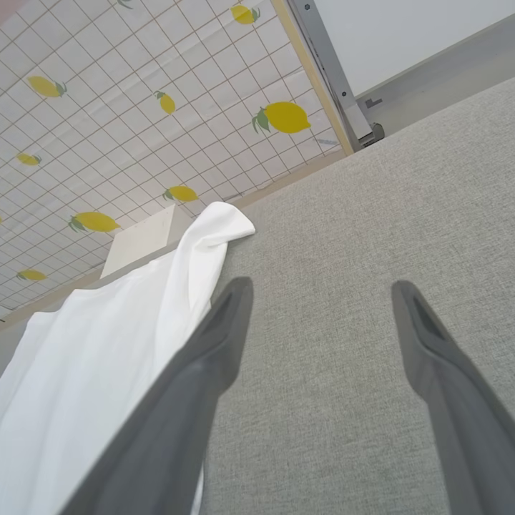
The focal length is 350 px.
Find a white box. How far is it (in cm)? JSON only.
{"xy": [141, 239], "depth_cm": 87.0}
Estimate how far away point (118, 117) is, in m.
0.720
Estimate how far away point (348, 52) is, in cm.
82.3
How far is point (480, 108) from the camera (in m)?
0.300
